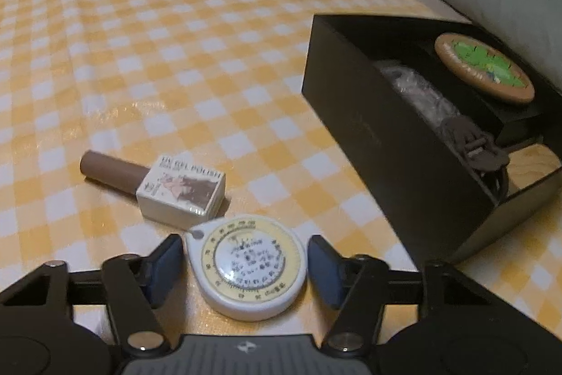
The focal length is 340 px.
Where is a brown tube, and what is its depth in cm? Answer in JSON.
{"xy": [113, 172], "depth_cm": 17.7}
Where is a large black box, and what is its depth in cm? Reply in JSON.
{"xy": [439, 209], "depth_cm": 13.9}
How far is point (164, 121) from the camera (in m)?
0.23
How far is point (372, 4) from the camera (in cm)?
39.9
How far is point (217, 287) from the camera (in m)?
0.14
